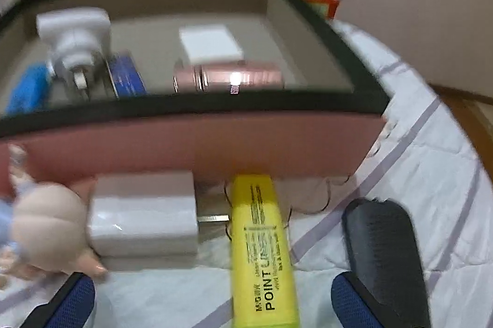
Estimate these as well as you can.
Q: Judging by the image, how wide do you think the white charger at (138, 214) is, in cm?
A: 4.8 cm
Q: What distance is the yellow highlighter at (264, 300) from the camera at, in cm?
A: 10.7 cm
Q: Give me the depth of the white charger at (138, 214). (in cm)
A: 12.1 cm
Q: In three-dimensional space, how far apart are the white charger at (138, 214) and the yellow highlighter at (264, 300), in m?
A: 0.064 m
